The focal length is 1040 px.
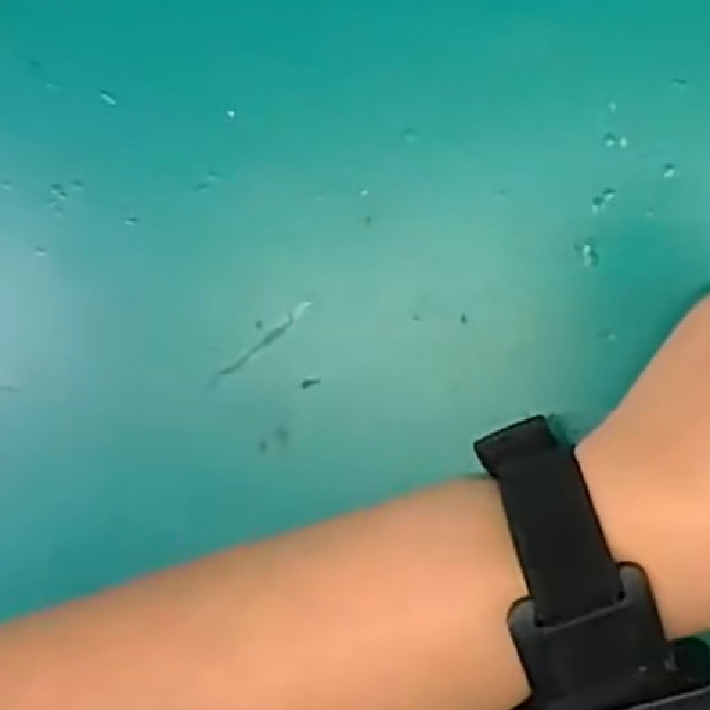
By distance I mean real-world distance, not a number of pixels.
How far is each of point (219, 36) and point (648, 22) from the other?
13.0cm

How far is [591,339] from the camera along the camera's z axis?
30.4cm

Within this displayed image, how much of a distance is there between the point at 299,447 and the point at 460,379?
5.5 centimetres

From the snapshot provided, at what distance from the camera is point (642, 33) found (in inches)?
11.69

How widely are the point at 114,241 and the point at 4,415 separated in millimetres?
67

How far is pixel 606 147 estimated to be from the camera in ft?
0.99

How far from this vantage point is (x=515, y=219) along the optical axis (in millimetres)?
307

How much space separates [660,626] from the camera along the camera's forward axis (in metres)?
0.24

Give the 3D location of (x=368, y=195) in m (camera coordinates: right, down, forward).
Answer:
(0.005, -0.048, 0.316)

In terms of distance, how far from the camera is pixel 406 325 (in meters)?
0.32

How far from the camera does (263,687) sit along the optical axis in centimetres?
25.0

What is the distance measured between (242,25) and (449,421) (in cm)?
13.6

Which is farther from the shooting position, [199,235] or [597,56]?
[199,235]

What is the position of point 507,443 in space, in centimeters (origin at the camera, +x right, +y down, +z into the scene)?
(4.3, 2.5, 28.4)

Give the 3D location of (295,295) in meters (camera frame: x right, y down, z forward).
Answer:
(-0.017, -0.018, 0.325)

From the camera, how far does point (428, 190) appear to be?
313 millimetres

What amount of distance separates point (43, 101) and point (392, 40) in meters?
0.11

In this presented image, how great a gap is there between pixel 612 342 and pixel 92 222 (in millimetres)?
165

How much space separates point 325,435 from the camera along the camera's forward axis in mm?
323
